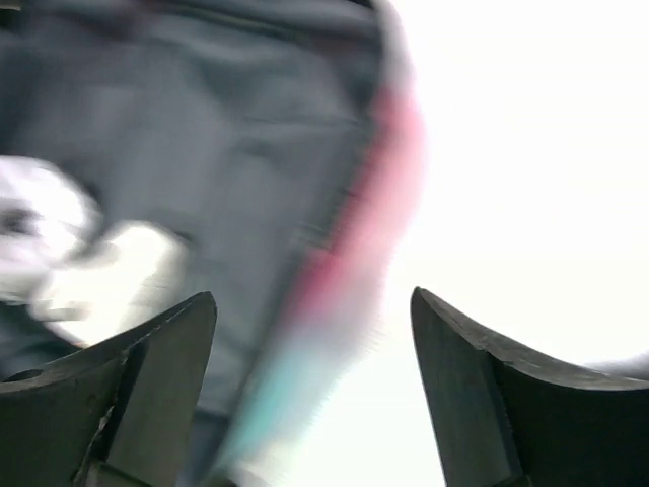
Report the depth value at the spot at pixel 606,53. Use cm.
32.4 centimetres.
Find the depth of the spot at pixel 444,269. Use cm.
33.4 centimetres.
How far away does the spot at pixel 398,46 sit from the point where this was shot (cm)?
37.7 centimetres.
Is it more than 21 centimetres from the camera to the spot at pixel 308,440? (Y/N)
Y.
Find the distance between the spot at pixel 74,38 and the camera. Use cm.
44.3 centimetres.
